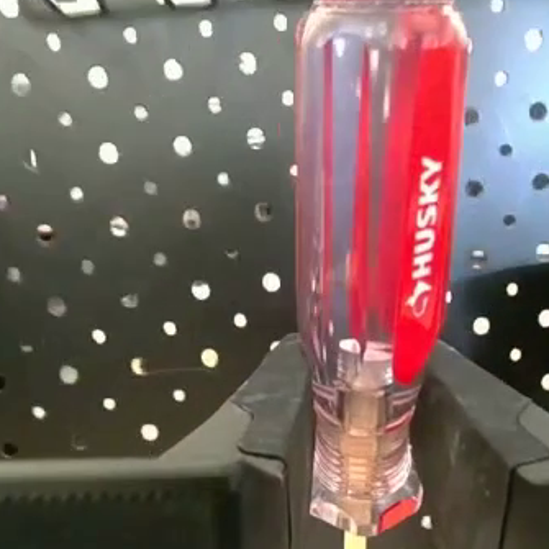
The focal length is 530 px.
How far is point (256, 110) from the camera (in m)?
0.18
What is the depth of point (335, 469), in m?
0.09
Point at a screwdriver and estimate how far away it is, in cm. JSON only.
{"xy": [381, 36], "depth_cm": 6.4}
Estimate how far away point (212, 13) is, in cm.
17.8
